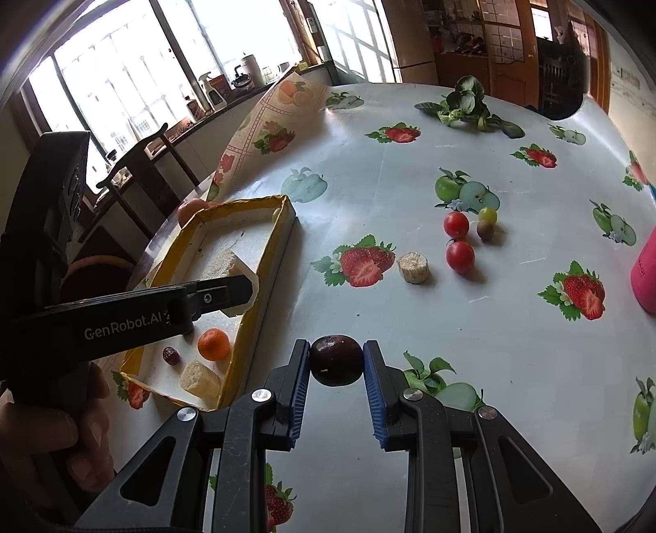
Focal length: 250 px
The spot at pixel (306,147) is at a depth of 43cm.
The distance from the camera to the spot at pixel (174,205) is 105cm.
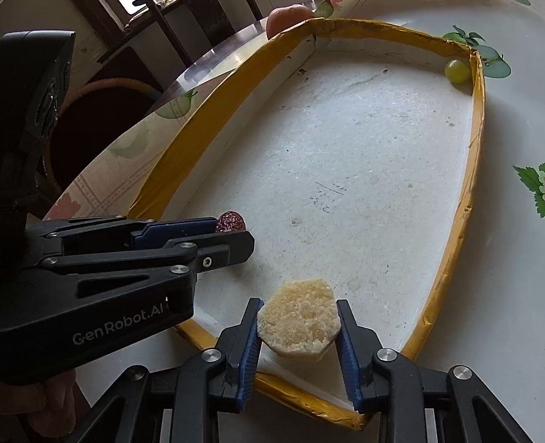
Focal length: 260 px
The spot at pixel (140,285) is at a depth of 7cm.
The distance from the camera to the spot at pixel (349,119) is 19cm.
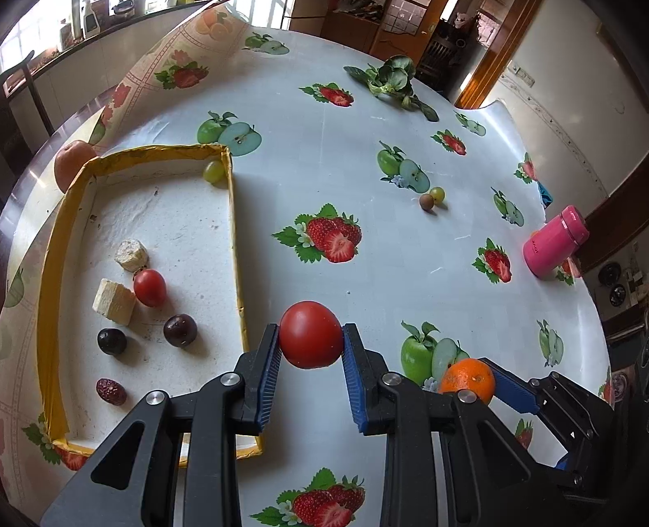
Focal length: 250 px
The spot at pixel (150,346) is at a depth of 17cm.
The distance from the camera to the spot at pixel (388,307) is 24cm.
